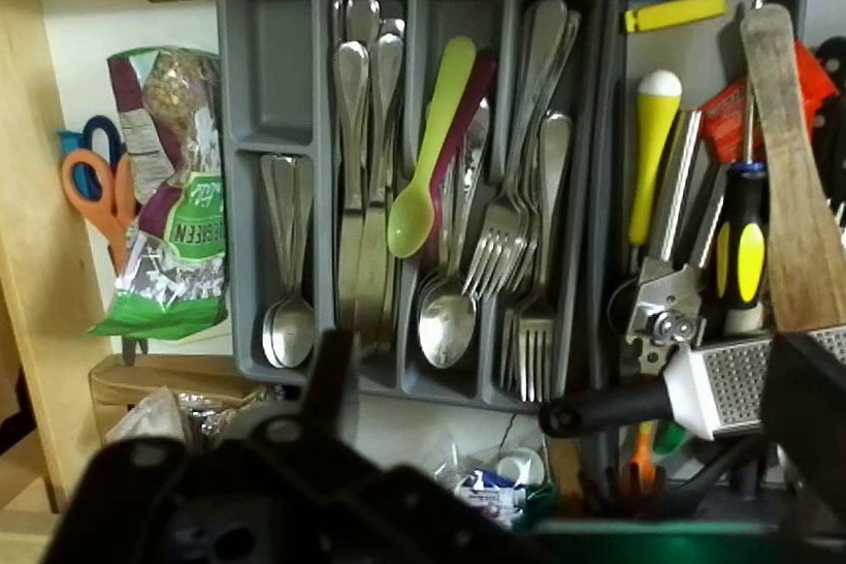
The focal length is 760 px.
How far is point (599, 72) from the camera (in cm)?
47.5
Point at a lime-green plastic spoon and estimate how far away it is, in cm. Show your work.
Position in the image: (412, 216)
Opposite edges: (401, 257), (456, 38)
Size in the image = √((456 − 401)² + (257 − 38)²) = 226 px
Actual size ≈ 15.7 cm
Distance = focal length × actual size / size in the image = 760 × 15.7 / 226 = 52.8 cm
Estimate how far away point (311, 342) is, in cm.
58.9
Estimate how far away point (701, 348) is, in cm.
51.5
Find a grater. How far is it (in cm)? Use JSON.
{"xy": [714, 376], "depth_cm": 51.4}
